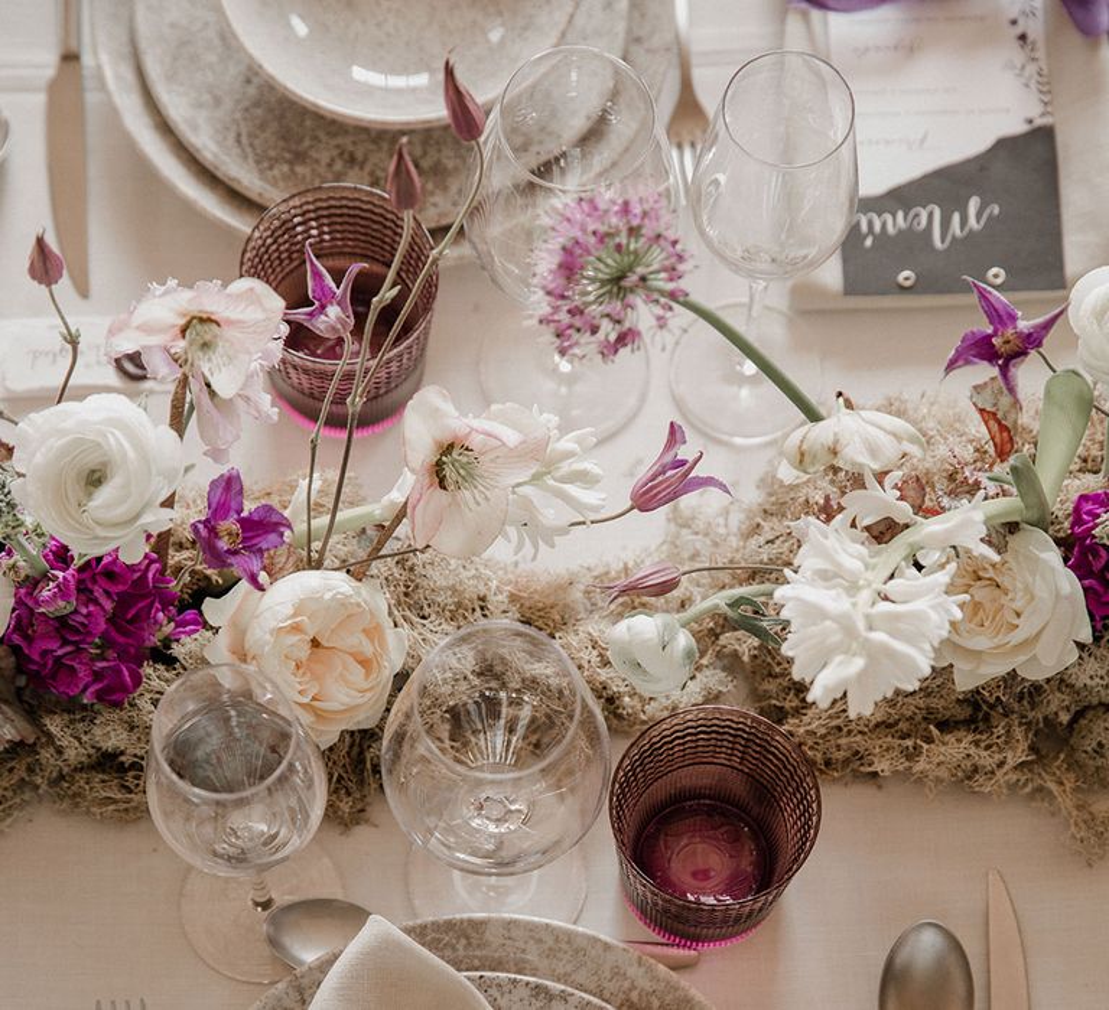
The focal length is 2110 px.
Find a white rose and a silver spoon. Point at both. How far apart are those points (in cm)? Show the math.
White rose: pixel (314, 645), depth: about 84.7 cm
Silver spoon: pixel (312, 928), depth: about 89.5 cm
Difference in the image plane: about 12.4 cm
Depth difference = 89.5 - 84.7 = 4.8 cm
Total distance = sqrt(difference in the image plane^2 + depth difference^2) = sqrt(12.4^2 + 4.8^2) = 13.3 cm
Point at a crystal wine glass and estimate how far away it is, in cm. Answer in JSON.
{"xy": [522, 199], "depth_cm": 88.7}
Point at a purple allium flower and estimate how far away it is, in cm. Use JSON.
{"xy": [608, 271], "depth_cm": 83.2}
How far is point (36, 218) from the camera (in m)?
1.041
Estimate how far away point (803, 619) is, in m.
0.713
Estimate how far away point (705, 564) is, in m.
0.960
